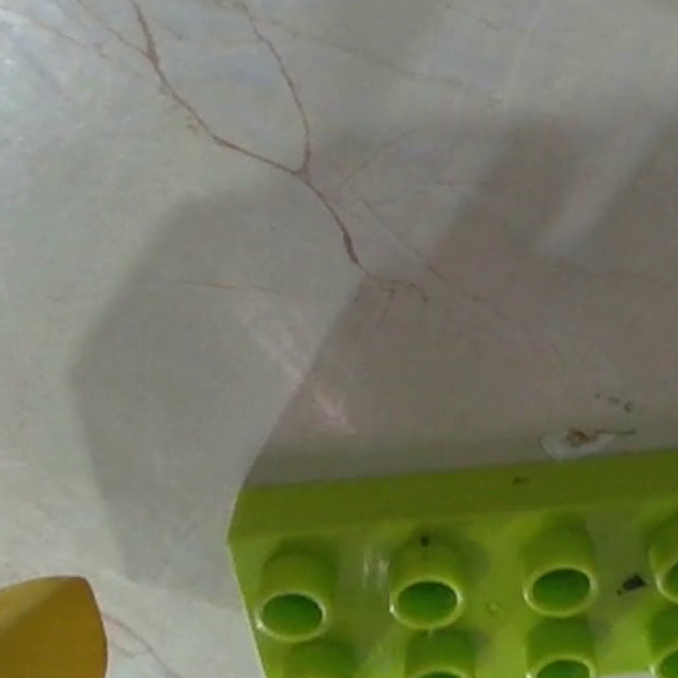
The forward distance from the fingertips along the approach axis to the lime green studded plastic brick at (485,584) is 1.0 centimetres.
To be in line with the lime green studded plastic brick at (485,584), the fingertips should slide 0.1 centimetres right.
